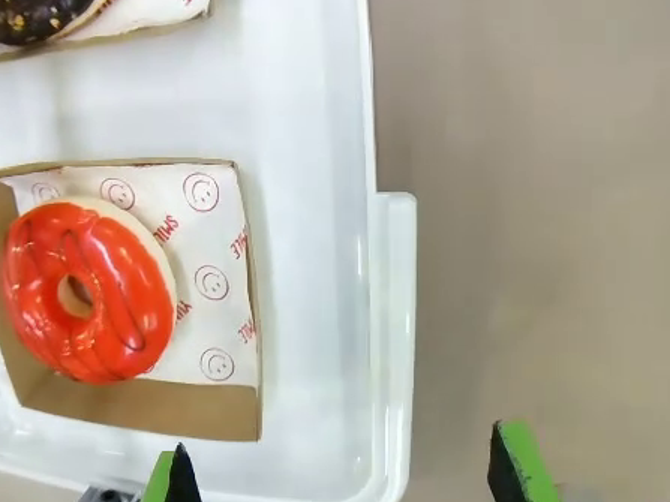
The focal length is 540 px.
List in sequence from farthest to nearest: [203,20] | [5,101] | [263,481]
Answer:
[263,481] > [5,101] > [203,20]

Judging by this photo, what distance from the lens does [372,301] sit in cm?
22.3

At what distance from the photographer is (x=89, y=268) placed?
0.708 ft

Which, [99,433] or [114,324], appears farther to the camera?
[99,433]

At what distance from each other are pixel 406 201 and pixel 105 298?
0.13 metres

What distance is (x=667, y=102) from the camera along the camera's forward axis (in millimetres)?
203

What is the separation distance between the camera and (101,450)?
0.28m

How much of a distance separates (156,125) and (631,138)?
20.8 centimetres

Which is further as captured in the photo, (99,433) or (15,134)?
(99,433)

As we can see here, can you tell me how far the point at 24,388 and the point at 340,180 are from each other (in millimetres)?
202

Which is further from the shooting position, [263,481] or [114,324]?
[263,481]

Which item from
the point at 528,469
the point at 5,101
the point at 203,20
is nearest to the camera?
the point at 528,469

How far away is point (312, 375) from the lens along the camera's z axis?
0.26m

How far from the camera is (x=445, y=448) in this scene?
0.27 metres

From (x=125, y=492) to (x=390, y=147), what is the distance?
0.748 ft

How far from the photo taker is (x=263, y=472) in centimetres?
27.0

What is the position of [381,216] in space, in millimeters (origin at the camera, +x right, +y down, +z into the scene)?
(18, -13, 209)

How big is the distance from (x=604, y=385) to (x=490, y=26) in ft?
0.59

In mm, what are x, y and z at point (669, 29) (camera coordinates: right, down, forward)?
(147, -98, 193)

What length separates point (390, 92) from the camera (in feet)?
0.71

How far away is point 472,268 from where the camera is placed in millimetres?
238

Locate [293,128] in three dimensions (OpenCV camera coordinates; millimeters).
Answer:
(-17, -50, 217)

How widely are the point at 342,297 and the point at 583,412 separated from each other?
0.470 ft
